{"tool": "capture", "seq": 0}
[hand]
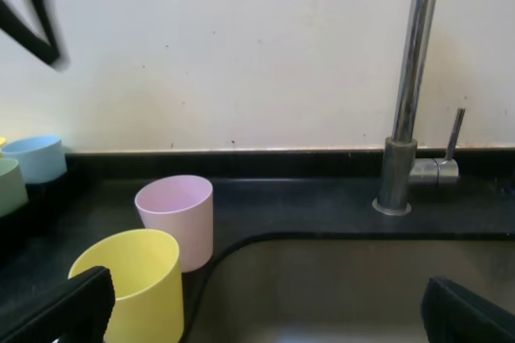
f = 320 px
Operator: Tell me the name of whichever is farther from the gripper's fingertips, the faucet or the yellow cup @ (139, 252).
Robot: the faucet
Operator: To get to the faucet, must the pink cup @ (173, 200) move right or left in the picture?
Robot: right
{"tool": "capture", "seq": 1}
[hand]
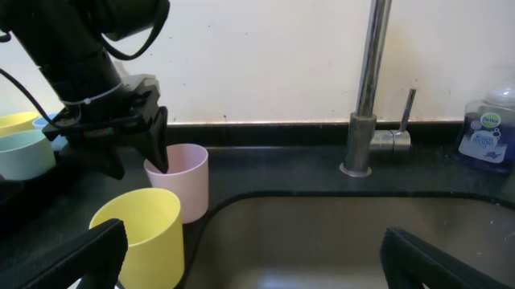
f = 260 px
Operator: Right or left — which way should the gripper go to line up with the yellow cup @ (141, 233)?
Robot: left
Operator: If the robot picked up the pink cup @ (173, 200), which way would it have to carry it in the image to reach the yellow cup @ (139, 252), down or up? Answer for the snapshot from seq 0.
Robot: down
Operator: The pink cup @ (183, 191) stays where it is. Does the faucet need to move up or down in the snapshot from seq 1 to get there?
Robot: down
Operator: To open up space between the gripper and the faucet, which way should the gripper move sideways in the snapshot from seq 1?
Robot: left
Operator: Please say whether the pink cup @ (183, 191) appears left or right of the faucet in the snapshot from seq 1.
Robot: left
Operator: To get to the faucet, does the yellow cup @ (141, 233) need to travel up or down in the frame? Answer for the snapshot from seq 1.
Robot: up
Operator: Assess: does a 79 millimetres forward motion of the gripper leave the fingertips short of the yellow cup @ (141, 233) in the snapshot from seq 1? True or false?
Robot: true
